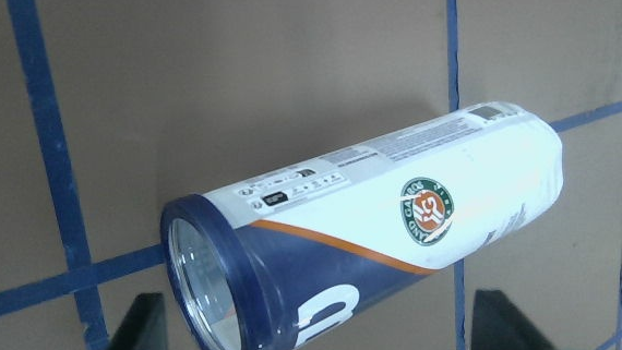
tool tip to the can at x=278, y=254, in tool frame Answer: left by 1.3 centimetres, up by 0.5 centimetres, forward by 2.6 centimetres
